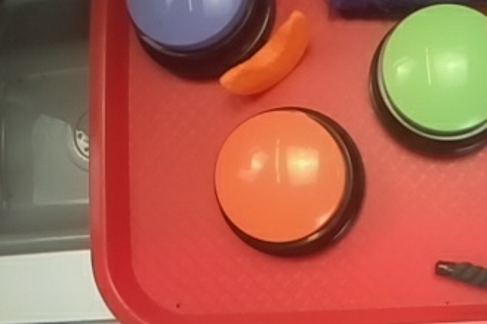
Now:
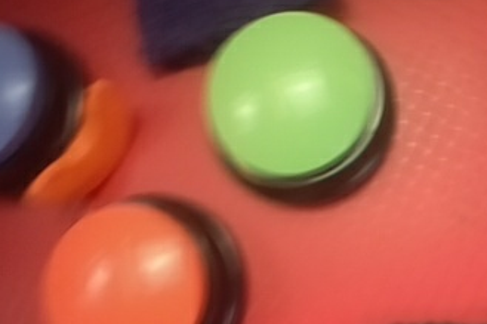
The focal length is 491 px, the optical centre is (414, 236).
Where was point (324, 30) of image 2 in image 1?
[485, 28]
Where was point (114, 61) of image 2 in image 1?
out of view
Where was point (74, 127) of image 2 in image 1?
[261, 39]
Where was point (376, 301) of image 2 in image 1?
[457, 242]
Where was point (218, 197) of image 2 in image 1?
[358, 128]
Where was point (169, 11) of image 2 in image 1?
out of view
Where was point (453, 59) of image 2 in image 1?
out of view
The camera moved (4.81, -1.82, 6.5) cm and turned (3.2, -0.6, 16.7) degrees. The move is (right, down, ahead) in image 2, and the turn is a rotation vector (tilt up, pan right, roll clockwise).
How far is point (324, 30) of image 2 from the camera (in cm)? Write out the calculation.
Match in image 1: (485, 28)
Lens distortion: small
Corrected for the turn = (485, 28) rotated by (-3.2, 0.6, -16.7) degrees = (431, 47)
Parallax in x = 431 − 324 = 107 px
Pixels from centre = 431 − 414 = 17 px
Depth = (focal length × move right − pixels from centre × move ahead) ÷ parallax = (491 × 4.81 − 17 × 6.5) ÷ 107 = (2361.71 − 110.5) ÷ 107 = 2251.21 ÷ 107 = 21.0 cm
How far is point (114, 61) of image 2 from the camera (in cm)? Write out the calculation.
Match in image 1: out of view, so can't triangulate
Depth by eye ≈ 24.0 cm
